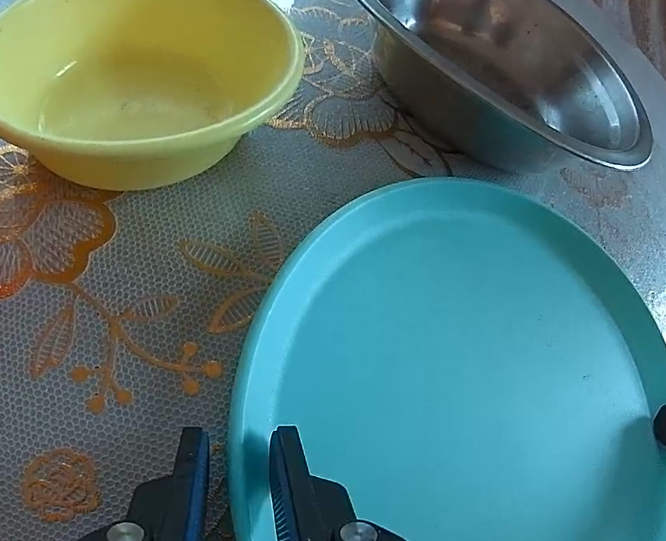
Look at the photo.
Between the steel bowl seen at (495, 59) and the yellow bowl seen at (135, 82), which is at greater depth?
the steel bowl
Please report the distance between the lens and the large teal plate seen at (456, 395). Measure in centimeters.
approximately 16 cm
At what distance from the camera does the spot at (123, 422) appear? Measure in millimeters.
approximately 120 mm
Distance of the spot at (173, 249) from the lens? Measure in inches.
approximately 6 in
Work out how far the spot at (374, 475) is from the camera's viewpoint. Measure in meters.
approximately 0.14 m
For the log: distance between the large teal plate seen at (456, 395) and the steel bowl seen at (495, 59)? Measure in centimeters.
approximately 21 cm
